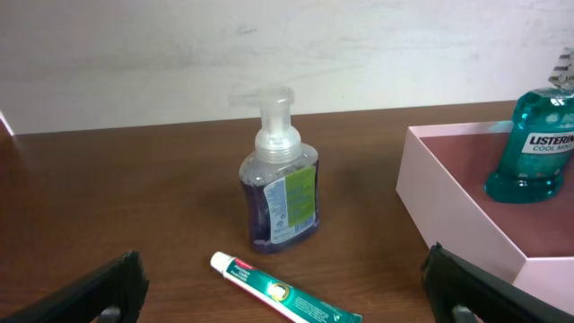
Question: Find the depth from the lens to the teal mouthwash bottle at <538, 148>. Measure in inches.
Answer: Looks like 12.0 inches.

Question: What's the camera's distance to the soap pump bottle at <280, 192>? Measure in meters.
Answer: Its depth is about 0.263 meters.

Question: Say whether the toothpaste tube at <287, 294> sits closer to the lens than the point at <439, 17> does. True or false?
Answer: True

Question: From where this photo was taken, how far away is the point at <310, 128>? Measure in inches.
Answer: Approximately 21.9 inches.

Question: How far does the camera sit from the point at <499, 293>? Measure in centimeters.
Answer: Approximately 6.4 centimeters.

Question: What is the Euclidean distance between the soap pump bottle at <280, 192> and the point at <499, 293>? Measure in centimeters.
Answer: It's about 20.7 centimeters.

